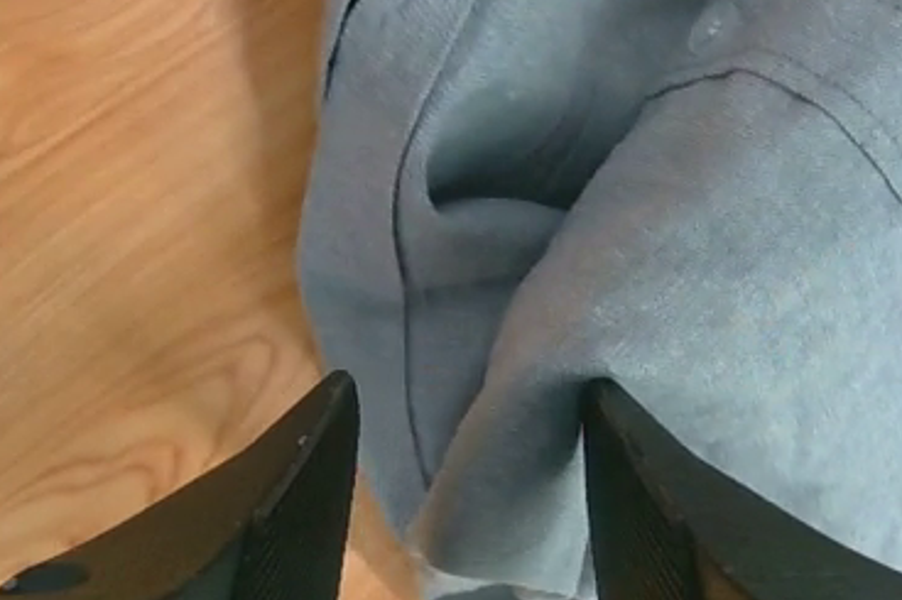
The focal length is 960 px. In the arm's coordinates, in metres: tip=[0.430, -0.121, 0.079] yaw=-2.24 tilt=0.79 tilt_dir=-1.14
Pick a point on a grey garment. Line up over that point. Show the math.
Grey garment: at (783, 82)
Going straight down, the gripper lands at: (466, 404)
Offset right in the image ≈ 0.055 m
Offset up in the image ≈ 0.050 m
Image right, in the arm's axes = (cos(yaw), sin(yaw)) = (cos(-2.24), sin(-2.24)) = (-0.620, -0.784)
Image up, in the arm's axes = (-sin(yaw), cos(yaw)) = (0.784, -0.620)
Move = offset right × image right + offset up × image up = 0.055 × (-0.620, -0.784) + 0.050 × (0.784, -0.620) = (0.005, -0.074) m
Target = tip + move = (0.430, -0.121) + (0.005, -0.074) = (0.435, -0.195) m
Distance to move = √(0.005² + (-0.074)²) = 0.074 m
Lined up before moving (within 0.02 m)? 0.074 ≥ 0.02, so no
